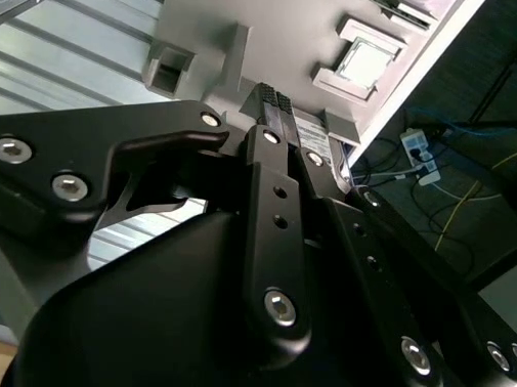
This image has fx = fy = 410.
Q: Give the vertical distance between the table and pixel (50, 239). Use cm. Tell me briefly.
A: Pixel (50, 239) is 29.8 cm above the table.
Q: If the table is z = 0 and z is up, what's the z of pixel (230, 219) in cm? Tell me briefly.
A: Pixel (230, 219) is 27.9 cm above the table.
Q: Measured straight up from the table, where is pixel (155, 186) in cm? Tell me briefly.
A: Measured up from the table, pixel (155, 186) is at 26.3 cm.
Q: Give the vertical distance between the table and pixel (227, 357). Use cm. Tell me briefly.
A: Relative to the table, the height of pixel (227, 357) is 31.1 cm.
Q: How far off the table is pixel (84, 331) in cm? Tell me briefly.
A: Relative to the table, the height of pixel (84, 331) is 31.4 cm.
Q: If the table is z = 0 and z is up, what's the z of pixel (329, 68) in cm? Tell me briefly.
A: Measured up from the table, pixel (329, 68) is at 0.0 cm.
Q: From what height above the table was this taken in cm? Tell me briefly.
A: The camera is 34.3 cm above the table.
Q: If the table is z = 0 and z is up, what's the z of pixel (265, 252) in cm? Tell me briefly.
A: Relative to the table, the height of pixel (265, 252) is 29.2 cm.
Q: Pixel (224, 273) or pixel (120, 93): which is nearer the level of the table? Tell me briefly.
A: The one that's lower is pixel (120, 93).
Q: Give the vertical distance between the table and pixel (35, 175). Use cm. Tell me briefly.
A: Pixel (35, 175) is 29.1 cm above the table.
